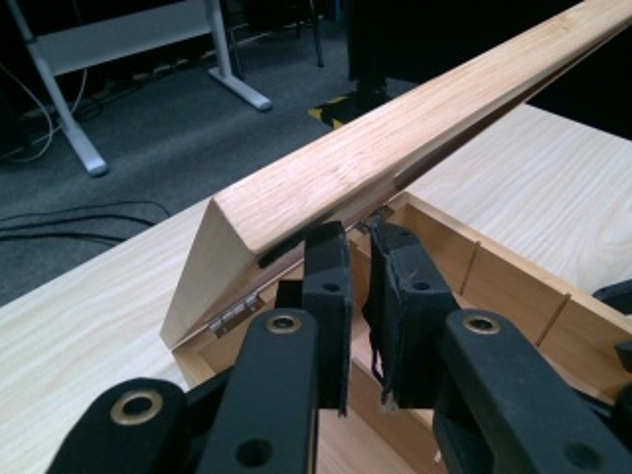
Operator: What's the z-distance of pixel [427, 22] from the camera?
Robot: About 4.6 ft.
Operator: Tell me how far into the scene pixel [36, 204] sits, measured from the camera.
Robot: About 5.0 ft.
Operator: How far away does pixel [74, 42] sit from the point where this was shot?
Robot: About 5.5 ft.
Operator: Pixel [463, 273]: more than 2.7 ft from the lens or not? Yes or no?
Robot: No.
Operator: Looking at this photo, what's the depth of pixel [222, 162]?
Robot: About 5.5 ft.
